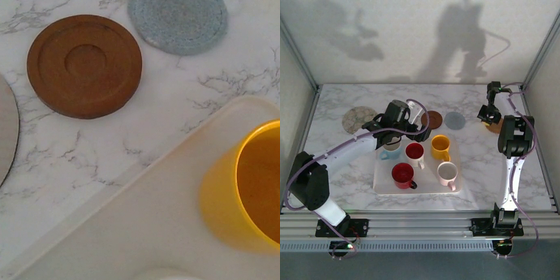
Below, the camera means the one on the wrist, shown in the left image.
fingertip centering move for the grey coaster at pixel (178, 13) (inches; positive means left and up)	-1.0, 0.1
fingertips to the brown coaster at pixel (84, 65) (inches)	9.2
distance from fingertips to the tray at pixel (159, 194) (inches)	7.0
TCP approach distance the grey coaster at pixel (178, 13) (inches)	11.2
